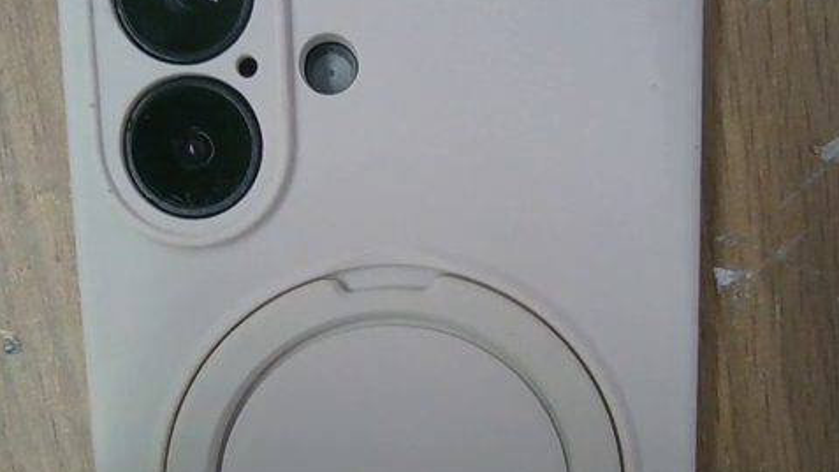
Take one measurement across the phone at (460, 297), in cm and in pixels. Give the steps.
Real span ≈ 7.5 cm
Opposite edges: (81, 297), (697, 297)
Span in pixels = 697 − 81 = 616 px
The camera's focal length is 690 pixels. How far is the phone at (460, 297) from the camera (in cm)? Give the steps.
Depth = focal length × real span / span in pixels = 690 × 7.5 / 616 = 8.4 cm
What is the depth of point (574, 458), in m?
0.08
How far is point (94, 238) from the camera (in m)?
0.08
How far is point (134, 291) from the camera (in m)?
0.08
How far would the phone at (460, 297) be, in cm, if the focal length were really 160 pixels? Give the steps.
Depth = focal length × real span / span in pixels = 160 × 7.5 / 616 = 1.9 cm
